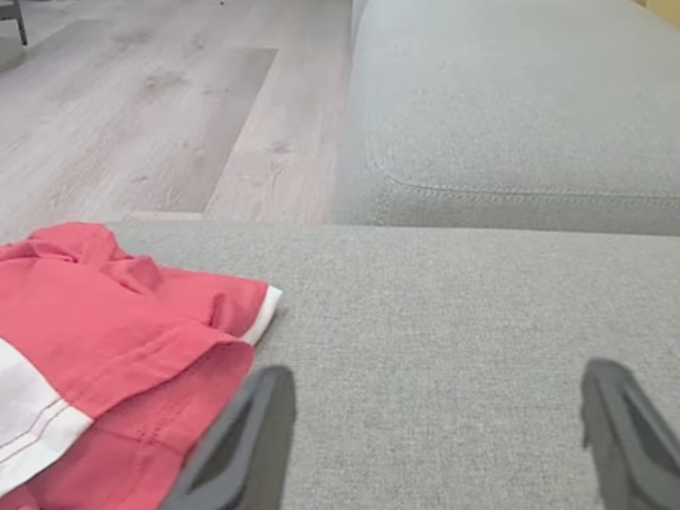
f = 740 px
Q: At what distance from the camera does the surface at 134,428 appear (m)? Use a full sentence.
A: The camera sees the surface at 134,428 at a depth of 0.281 m.
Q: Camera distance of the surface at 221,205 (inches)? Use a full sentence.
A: The distance between the lens and the surface at 221,205 is 56.0 in.
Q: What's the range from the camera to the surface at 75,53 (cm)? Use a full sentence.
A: From the lens, the surface at 75,53 is about 239.8 cm away.
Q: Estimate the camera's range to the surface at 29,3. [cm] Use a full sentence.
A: In this image, the depth of the surface at 29,3 is roughly 304.5 cm.
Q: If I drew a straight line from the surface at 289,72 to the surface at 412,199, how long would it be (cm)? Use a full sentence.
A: In the real scene, the surface at 289,72 and the surface at 412,199 are separated by 168.1 cm, point to point.
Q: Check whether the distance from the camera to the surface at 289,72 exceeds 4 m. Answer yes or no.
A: no
